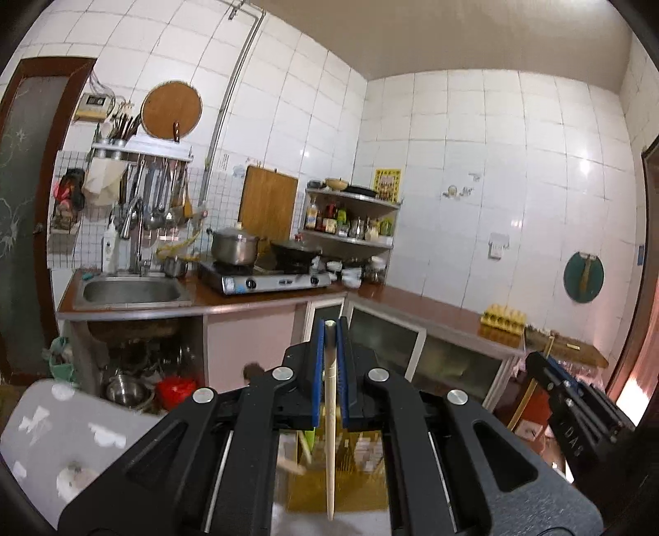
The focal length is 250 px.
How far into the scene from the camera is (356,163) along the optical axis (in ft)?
7.392

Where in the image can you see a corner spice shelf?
(350, 215)

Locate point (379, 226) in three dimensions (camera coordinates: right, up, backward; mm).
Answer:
(394, 287, -1973)

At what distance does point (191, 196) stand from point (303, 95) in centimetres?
114.9

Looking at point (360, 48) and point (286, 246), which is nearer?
point (286, 246)

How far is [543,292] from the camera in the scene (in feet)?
4.041

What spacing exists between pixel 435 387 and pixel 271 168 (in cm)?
172.5

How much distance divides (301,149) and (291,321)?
1252 millimetres

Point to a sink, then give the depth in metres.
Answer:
(132, 291), 0.839 metres

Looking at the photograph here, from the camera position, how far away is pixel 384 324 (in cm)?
142.0

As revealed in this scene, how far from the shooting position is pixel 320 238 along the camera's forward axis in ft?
6.756

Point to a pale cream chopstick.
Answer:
(330,433)

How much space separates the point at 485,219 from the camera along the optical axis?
1.521m

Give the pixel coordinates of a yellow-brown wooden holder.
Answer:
(354, 487)

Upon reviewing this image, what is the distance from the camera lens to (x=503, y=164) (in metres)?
1.398

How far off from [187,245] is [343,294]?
981 mm

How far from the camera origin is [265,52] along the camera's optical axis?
1.300m

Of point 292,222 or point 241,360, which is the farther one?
point 292,222

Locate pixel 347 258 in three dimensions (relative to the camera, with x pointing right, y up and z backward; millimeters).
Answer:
(152, 40, -2167)

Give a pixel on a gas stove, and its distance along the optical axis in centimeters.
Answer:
(268, 280), 120.1 centimeters

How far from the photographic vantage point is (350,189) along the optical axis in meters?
1.831

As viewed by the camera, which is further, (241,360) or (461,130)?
(461,130)
